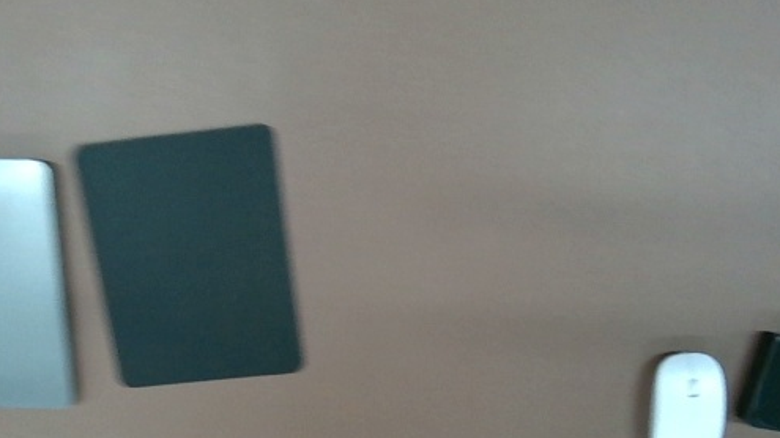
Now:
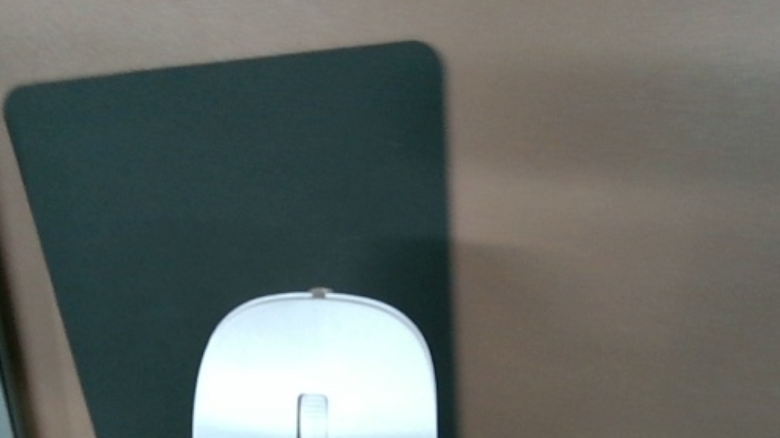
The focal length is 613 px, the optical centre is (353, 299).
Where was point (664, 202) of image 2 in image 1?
[370, 189]
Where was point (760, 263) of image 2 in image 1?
[415, 214]
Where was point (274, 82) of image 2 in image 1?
[201, 143]
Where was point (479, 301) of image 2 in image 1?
[298, 238]
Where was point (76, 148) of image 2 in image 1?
[107, 174]
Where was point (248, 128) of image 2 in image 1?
[189, 163]
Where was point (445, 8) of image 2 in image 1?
[271, 112]
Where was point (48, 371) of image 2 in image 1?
[83, 290]
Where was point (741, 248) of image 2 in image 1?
[405, 208]
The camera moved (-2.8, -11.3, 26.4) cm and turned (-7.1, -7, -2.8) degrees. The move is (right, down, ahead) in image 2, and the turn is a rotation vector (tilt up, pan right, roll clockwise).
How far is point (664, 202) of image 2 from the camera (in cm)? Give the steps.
In image 1: (370, 189)
Lens distortion: small
With the camera's turn undone = (370, 189) rotated by (7.1, 7, 2.8) degrees = (455, 109)
Shift in x = 455 − 664 = -209 px
Pixels from centre = 455 − 353 = 102 px
Depth = (focal length × move right − pixels from centre × move ahead) / shift = (613 × (-2.8) − 102 × 26.4) / (-209) = (-1716.4 − 2692.8) / (-209) = -4409.2 / (-209) = 21.1 cm
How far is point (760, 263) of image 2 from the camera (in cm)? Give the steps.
In image 1: (415, 214)
Lens distortion: small
With the camera's turn undone = (415, 214) rotated by (7.1, 7, 2.8) degrees = (501, 137)
Shift in x = 501 − 760 = -259 px
Pixels from centre = 501 − 353 = 148 px
Depth = (focal length × move right − pixels from centre × move ahead) / shift = (613 × (-2.8) − 148 × 26.4) / (-259) = (-1716.4 − 3907.2) / (-259) = -5623.6 / (-259) = 21.7 cm
